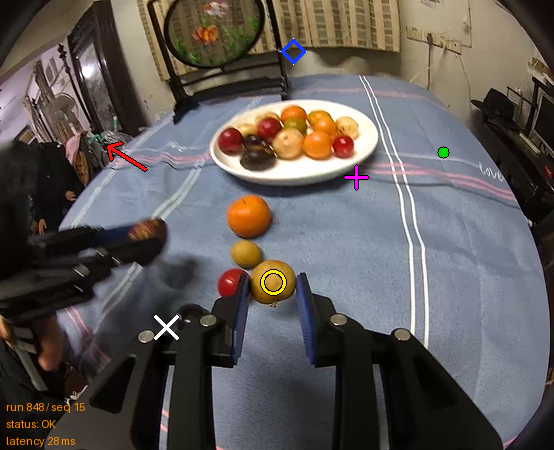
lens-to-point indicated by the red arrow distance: 104.6 cm.
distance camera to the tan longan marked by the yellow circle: 11.2 cm.
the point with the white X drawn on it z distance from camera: 16.8 cm.
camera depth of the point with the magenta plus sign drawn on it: 24.5 cm.
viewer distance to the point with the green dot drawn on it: 24.3 cm.
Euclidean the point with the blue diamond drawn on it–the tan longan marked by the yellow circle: 121.8 cm.
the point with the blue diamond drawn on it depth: 85.0 cm.
